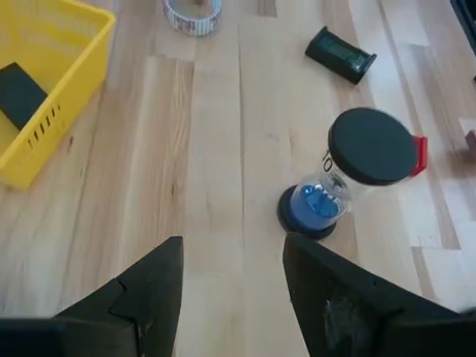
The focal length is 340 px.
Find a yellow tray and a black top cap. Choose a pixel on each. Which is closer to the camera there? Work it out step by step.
Yellow tray: at (47, 35), depth ≈ 28.4 cm
Black top cap: at (372, 141), depth ≈ 17.5 cm
Depths: 17.5 < 28.4
Answer: black top cap
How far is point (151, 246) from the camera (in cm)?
23.8
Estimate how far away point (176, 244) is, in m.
0.097
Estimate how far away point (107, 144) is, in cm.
27.0
